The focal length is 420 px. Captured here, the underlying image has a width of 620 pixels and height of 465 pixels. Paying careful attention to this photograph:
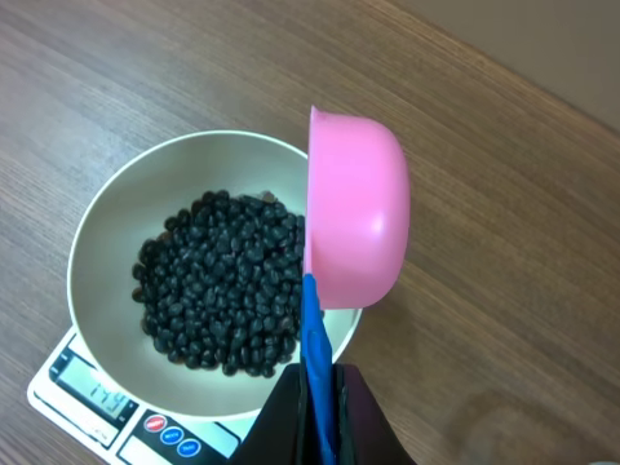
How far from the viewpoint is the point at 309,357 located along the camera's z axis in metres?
0.09

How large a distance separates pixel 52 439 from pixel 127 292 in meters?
0.13

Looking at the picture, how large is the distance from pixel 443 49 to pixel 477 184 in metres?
0.15

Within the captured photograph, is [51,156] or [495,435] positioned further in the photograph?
[51,156]

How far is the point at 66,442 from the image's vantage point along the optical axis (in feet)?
0.99

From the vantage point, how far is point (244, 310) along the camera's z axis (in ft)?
0.91

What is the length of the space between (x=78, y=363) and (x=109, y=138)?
0.19m

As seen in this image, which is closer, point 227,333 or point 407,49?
point 227,333

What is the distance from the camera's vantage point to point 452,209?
0.37 m

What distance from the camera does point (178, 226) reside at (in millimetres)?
297

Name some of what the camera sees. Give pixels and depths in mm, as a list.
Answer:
- white bowl (109, 246): 262 mm
- pink scoop (359, 212): 111 mm

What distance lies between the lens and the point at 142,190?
0.27 metres

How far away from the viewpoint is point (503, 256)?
35.7cm

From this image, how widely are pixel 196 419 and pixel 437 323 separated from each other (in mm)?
204

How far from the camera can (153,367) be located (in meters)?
0.25

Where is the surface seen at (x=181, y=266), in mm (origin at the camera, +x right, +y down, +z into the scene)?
(-86, 23, 283)

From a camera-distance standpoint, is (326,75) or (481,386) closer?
(481,386)

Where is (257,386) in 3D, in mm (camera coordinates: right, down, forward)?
(-32, 95, 259)
